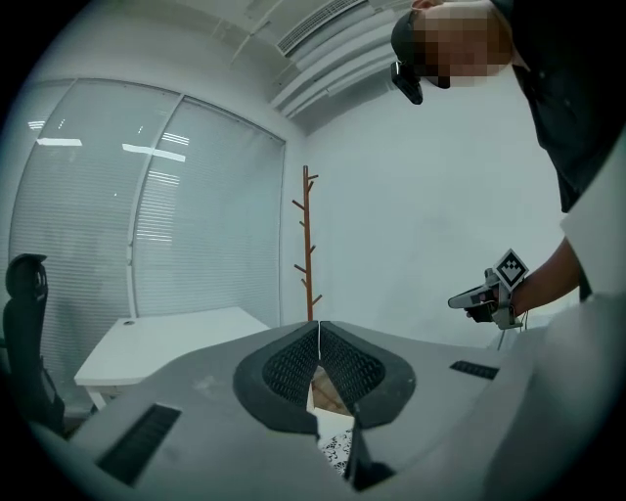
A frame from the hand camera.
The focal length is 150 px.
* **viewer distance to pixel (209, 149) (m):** 0.80
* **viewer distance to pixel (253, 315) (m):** 1.07
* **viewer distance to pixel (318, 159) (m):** 1.40
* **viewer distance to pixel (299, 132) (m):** 1.45
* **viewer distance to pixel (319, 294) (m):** 1.31
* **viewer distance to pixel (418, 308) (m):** 0.78
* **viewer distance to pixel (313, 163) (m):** 1.43
